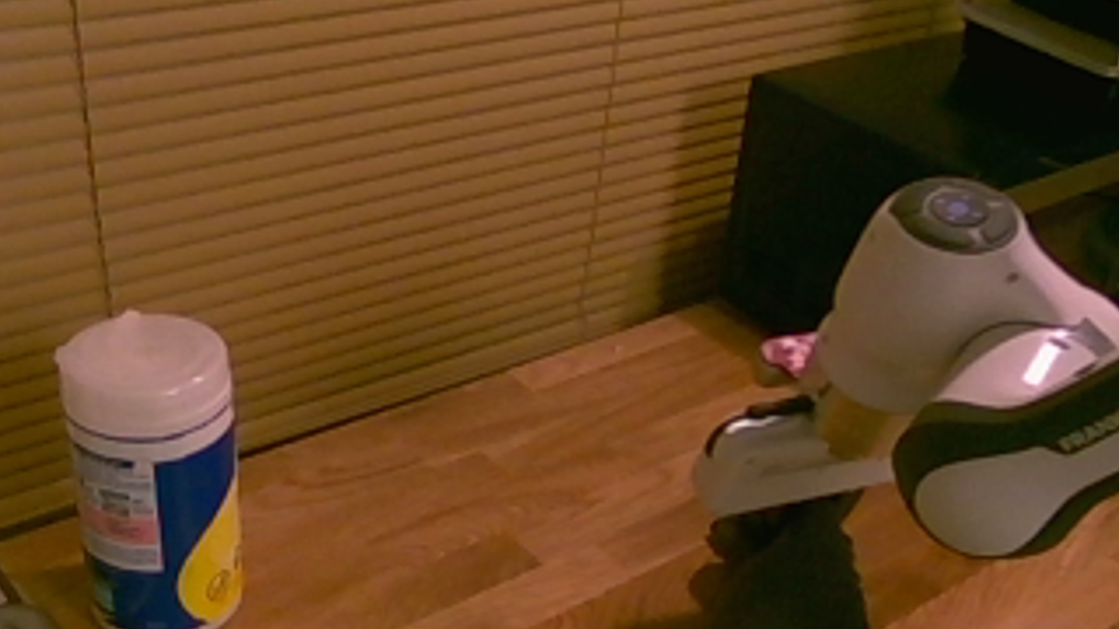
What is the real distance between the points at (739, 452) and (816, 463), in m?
0.07
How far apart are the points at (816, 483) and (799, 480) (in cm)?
1.8
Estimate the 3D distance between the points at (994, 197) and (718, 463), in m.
0.24
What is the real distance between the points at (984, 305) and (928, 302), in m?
0.03
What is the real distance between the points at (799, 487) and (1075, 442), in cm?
26.4
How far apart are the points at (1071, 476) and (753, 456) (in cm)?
22.5
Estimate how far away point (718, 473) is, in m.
0.89
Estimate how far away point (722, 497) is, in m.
0.91
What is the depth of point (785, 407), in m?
0.87
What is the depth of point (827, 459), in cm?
91.2
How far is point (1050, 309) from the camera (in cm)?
75.9
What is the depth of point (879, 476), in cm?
94.7
